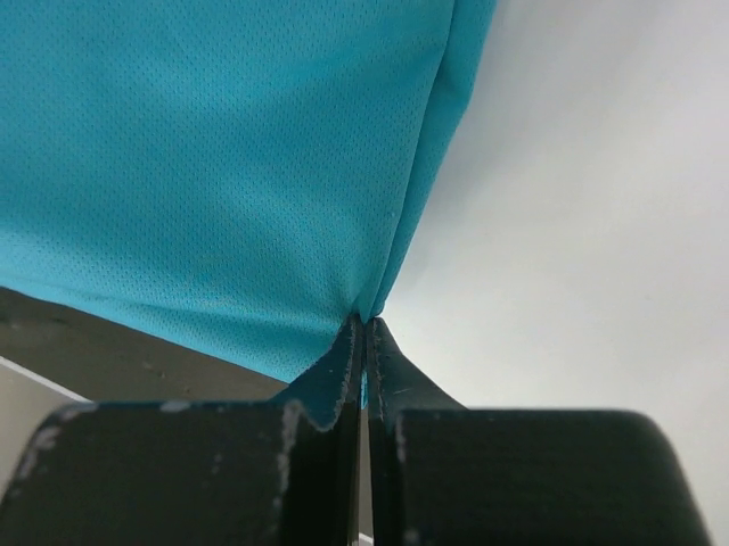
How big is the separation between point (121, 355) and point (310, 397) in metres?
0.247

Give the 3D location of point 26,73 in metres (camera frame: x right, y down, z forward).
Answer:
(-0.122, -0.070, 0.156)

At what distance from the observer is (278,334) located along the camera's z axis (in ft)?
0.533

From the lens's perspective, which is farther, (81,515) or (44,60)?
(44,60)

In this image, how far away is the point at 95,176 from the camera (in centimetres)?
15.9

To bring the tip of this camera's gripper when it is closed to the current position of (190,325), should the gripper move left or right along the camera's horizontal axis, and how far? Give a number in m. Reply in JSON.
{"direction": "left", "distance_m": 0.066}

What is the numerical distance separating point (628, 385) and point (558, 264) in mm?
77

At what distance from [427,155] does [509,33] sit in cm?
4.7

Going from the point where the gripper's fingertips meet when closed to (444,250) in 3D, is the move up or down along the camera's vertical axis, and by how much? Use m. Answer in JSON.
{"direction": "up", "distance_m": 0.026}

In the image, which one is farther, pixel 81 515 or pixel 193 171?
pixel 193 171

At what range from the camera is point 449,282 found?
20.1 cm

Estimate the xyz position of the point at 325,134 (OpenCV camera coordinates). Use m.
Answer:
(-0.015, -0.046, 0.151)

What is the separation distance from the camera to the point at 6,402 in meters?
0.338

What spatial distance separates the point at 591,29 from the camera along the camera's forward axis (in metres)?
0.141

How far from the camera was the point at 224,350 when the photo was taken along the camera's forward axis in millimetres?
167

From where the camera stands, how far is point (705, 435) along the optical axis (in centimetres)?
21.8

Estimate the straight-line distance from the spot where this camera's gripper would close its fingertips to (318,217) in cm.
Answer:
4.0

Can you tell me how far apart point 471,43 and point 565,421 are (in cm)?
14.3

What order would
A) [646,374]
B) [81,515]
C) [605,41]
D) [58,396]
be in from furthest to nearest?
[58,396] > [646,374] > [605,41] > [81,515]

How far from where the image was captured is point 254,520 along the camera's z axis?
0.098ft

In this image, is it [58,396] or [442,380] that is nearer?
[442,380]

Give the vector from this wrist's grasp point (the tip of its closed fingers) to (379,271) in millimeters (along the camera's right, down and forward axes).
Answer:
(4, -17, 1)

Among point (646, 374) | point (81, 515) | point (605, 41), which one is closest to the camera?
point (81, 515)

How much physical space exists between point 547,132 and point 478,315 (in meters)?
0.086

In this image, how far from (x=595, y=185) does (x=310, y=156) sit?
106 millimetres

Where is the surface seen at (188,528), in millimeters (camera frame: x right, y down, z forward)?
(-12, 17, 30)

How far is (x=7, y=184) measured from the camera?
160 mm
